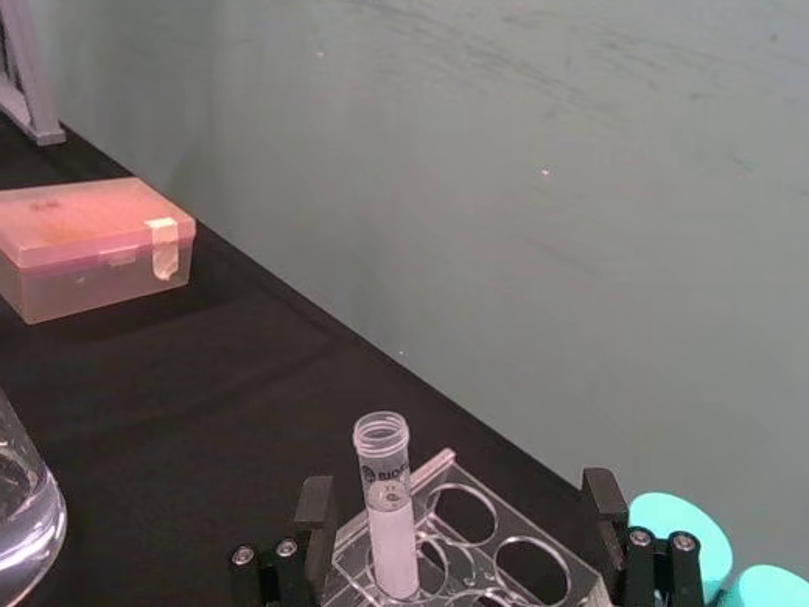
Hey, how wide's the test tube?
~1.6 centimetres
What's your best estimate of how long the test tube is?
~6.8 centimetres
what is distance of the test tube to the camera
~20.5 centimetres
